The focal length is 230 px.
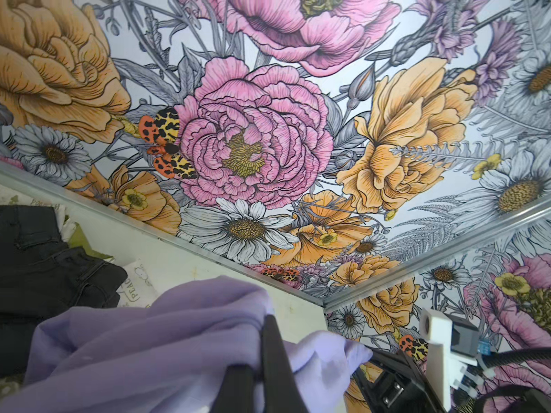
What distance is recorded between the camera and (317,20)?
348 mm

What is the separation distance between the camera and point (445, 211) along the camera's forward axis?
2.279 ft

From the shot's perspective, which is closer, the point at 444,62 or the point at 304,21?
the point at 304,21

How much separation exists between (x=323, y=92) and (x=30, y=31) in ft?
1.513

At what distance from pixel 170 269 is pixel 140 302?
0.117 metres

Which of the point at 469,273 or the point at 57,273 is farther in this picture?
the point at 469,273

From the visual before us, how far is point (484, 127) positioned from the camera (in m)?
0.520

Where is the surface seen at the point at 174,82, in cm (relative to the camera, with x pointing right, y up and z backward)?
(-17.2, 19.8, -37.5)

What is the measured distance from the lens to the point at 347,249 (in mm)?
774

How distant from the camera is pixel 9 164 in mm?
426

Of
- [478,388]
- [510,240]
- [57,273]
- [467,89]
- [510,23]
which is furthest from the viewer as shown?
[510,240]

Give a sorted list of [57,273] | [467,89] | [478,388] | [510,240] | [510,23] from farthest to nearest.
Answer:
1. [510,240]
2. [467,89]
3. [510,23]
4. [57,273]
5. [478,388]

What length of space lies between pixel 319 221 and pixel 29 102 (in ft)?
2.157

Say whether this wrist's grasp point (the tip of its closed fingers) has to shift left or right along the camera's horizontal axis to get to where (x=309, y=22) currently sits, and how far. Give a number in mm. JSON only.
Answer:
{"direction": "right", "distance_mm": 58}

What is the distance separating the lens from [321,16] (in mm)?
346

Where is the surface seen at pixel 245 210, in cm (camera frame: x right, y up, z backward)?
(-8.2, -0.7, -59.9)

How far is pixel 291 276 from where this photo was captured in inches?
33.78

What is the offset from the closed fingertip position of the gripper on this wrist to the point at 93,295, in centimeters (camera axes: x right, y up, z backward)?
(-25.9, -7.3, -22.8)

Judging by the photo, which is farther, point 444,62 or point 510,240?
point 510,240

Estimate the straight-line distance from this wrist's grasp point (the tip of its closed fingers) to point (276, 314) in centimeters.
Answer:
70.9

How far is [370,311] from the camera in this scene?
0.912 meters

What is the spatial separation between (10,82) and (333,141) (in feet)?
1.894

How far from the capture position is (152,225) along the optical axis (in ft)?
1.963

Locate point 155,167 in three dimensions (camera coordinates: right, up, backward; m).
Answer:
(-0.261, 0.080, -0.481)

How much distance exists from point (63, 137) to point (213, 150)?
285 millimetres

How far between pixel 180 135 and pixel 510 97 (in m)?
0.647

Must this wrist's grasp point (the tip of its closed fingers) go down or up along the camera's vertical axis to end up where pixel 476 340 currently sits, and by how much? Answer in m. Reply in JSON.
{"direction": "down", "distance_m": 0.086}
